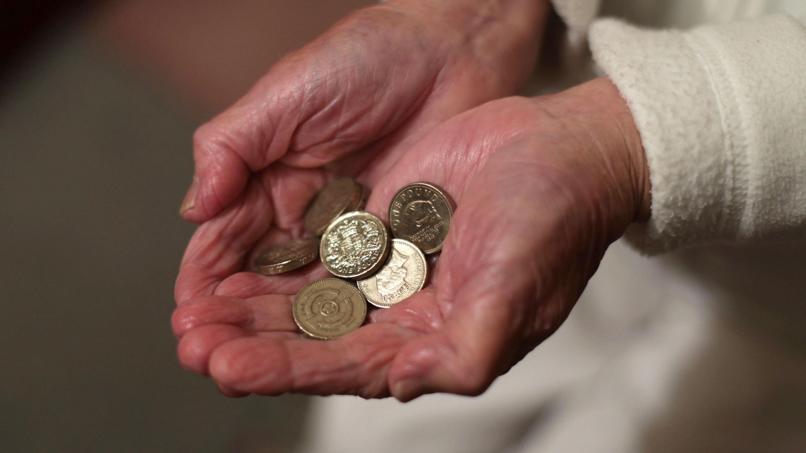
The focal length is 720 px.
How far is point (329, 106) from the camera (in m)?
0.243
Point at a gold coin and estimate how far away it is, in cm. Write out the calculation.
Position in the image: (329, 309)
Endpoints: (292, 310), (366, 306)
Apparent size = √((366 - 292)² + (310 - 306)²) = 74 px
Physical size ≈ 2.2 cm
Distance from the camera = focal length × physical size / apparent size = 720 × 2.2 / 74 = 21.4 cm
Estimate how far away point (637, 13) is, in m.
0.257
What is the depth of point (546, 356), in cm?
26.3
